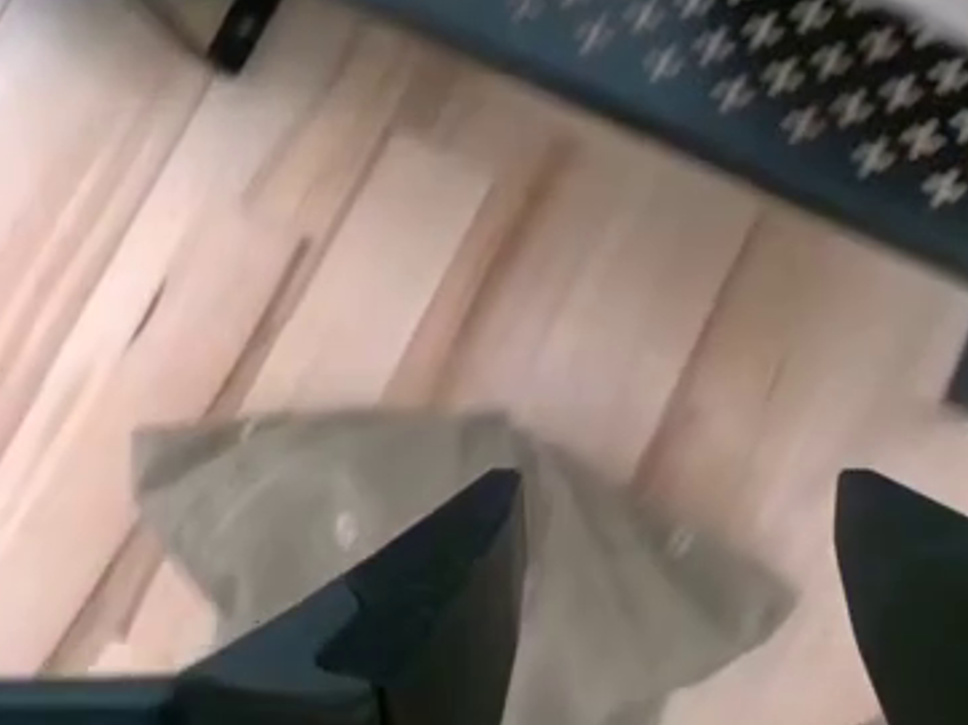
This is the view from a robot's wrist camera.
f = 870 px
> By how much, and which way, is the tan hat at pixel (314, 506) off to the side of the gripper? In centimetres, please.
To line the gripper up with the tan hat at pixel (314, 506), it needs to move 9.6 cm left.
> Approach-axis distance from fingertips to the tan hat at pixel (314, 506), please. In centimetres, please.
Projected onto the approach axis, the distance from the fingertips to the tan hat at pixel (314, 506) comes to 12.3 cm.
